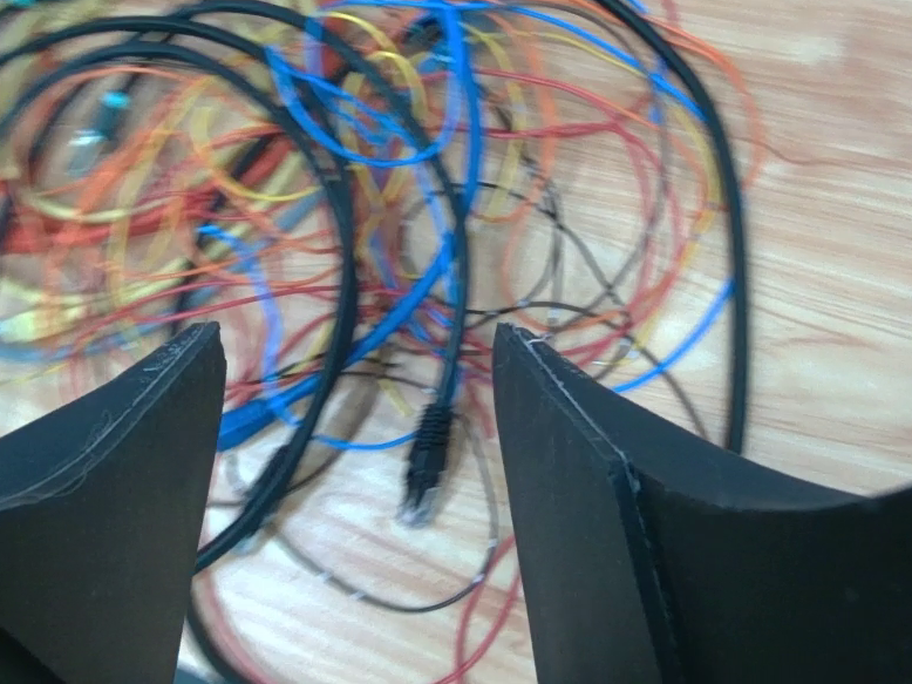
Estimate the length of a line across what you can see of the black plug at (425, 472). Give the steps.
Physical size ≈ 4.5 cm
Edge pixels: (418, 524), (436, 402)
Size in pixels = sqrt((436 - 418)^2 + (524 - 402)^2) = 123 px
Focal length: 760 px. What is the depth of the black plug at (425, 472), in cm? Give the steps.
Depth = focal length * physical size / size in pixels = 760 * 4.5 / 123 = 27.8 cm
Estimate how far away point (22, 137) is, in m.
0.35
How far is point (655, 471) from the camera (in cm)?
7.7
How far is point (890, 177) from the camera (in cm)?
26.6
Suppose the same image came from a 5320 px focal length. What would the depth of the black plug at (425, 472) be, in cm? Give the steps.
Depth = focal length * physical size / size in pixels = 5320 * 4.5 / 123 = 194.6 cm
